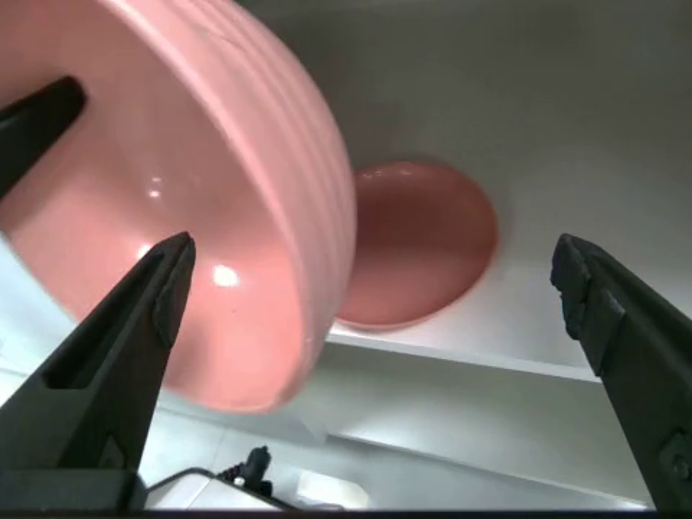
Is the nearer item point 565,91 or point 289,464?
point 565,91

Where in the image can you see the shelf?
(606,159)

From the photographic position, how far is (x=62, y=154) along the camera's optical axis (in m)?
0.173

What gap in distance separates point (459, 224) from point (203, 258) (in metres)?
0.215

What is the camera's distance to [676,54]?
0.388m

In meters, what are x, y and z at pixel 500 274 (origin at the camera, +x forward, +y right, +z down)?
(0.334, 0.110, 0.011)

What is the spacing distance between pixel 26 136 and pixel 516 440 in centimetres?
52.5

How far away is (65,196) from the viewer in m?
0.179

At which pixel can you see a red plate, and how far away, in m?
(411,247), 0.353 m

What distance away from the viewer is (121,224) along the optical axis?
184mm

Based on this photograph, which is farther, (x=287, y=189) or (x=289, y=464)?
(x=289, y=464)

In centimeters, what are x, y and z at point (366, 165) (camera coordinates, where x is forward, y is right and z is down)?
(42.5, 1.9, -8.4)

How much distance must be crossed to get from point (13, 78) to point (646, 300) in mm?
194

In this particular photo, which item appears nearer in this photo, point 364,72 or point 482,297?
point 482,297

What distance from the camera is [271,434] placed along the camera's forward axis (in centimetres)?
72.2

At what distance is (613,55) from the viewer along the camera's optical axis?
40.7 centimetres

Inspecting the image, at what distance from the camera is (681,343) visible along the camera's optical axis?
86 millimetres

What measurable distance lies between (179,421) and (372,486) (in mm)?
344

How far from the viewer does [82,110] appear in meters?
0.167
